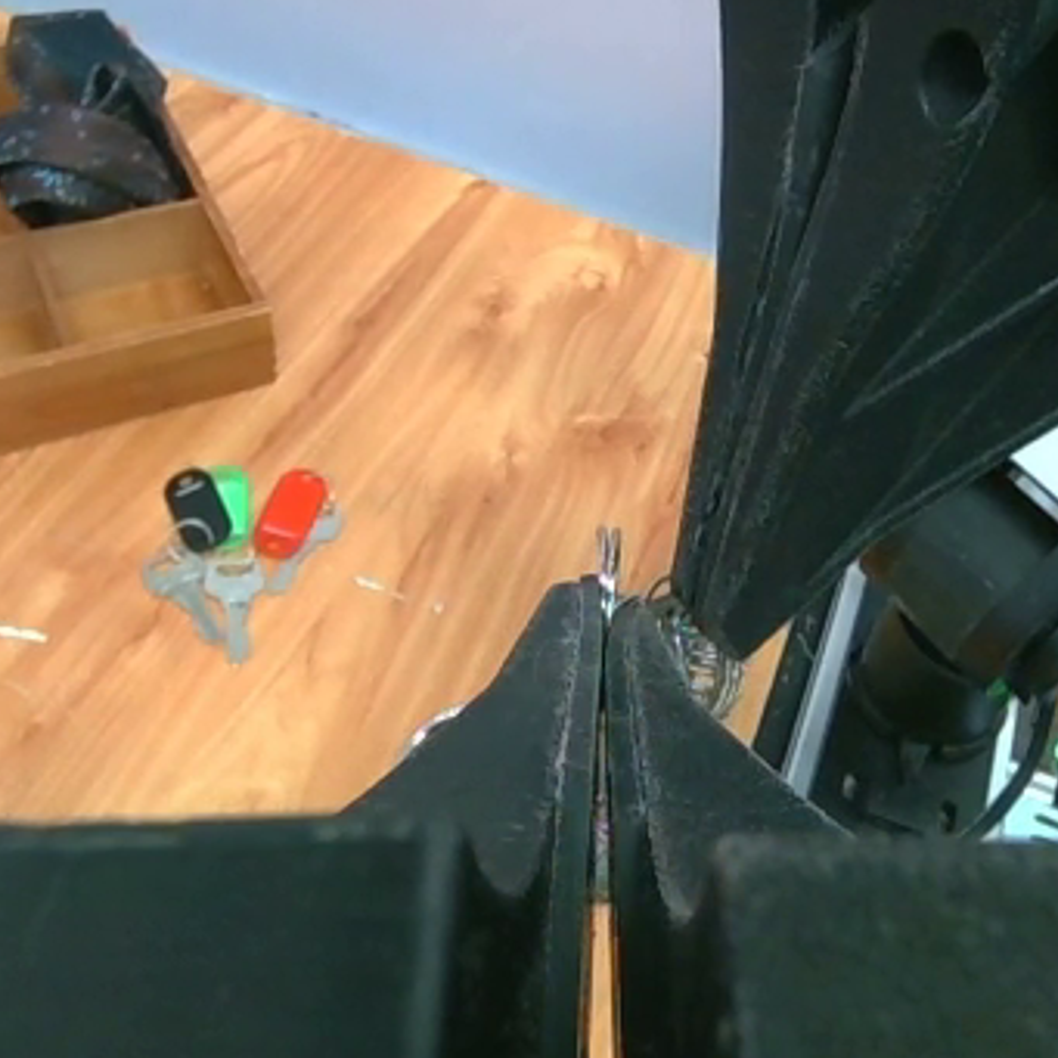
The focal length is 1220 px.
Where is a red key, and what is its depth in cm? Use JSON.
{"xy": [290, 513], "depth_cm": 53.9}
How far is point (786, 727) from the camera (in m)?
0.52
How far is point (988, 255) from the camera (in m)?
0.14
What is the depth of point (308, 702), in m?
0.49
